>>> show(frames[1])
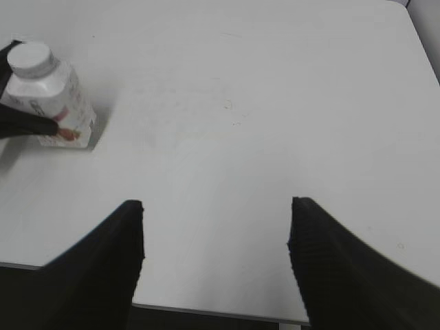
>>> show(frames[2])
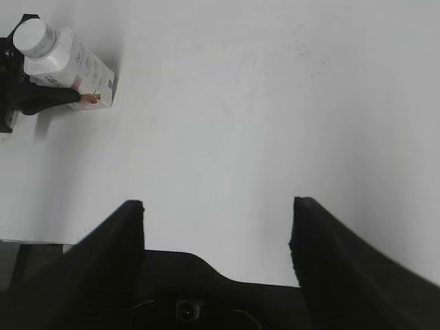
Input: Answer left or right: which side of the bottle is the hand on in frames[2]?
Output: right
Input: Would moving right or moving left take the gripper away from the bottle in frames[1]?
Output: right
